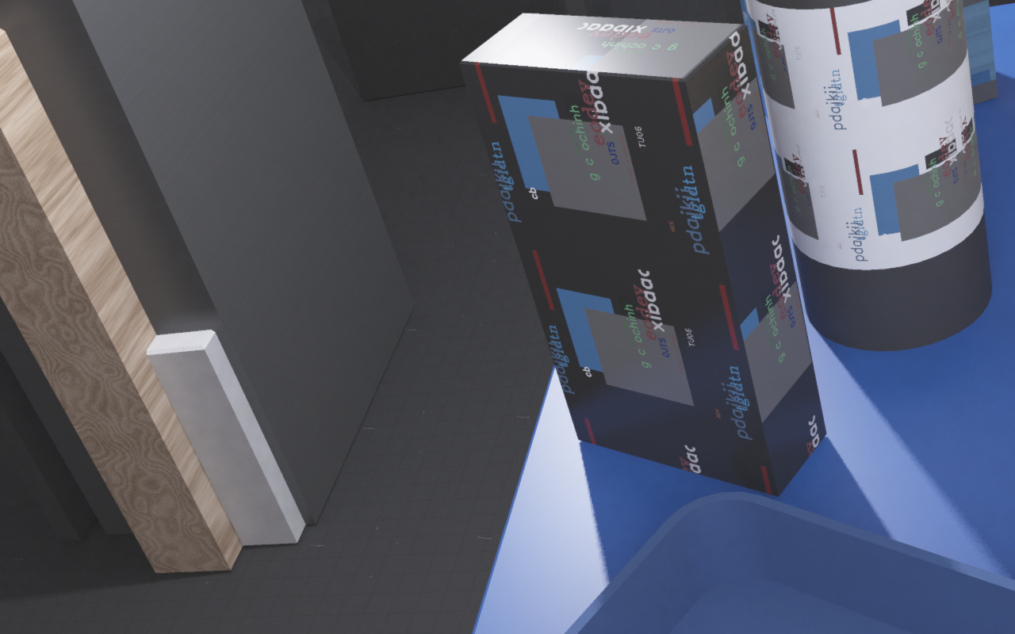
Teleop here, how wide is the box located at <653, 238> so I can set the jaws?
Answer:
About 0.100 m
What's the end-to-end length of the box located at <653, 238>?
Answer:
About 0.175 m
